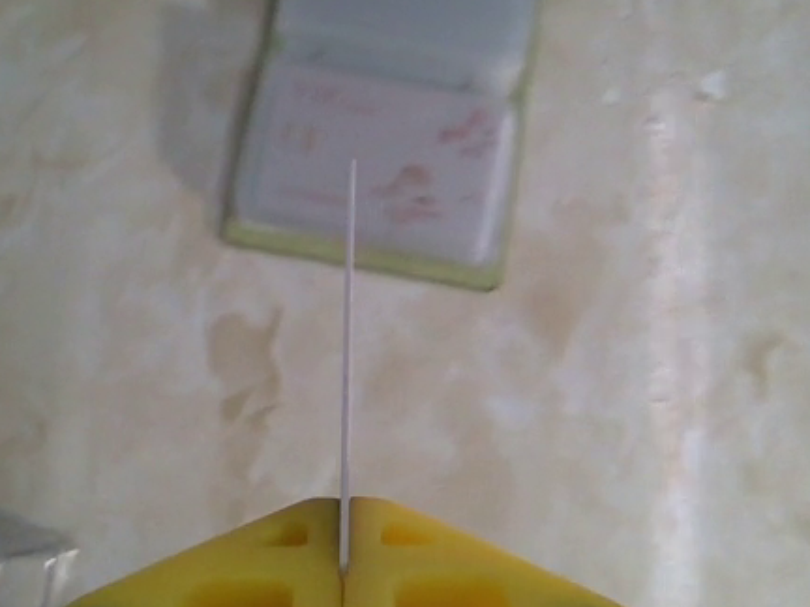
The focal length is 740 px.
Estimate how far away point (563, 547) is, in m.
0.261
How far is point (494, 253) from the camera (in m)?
0.278
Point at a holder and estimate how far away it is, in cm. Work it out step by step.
Location: (389, 70)
Edge pixels: (264, 19), (533, 61)
Size in pixels = √((533 - 264)² + (61 - 19)²) = 272 px
Physical size ≈ 10.8 cm
Depth = focal length · physical size / size in pixels = 740 · 10.8 / 272 = 29.4 cm
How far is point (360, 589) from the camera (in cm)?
6.8
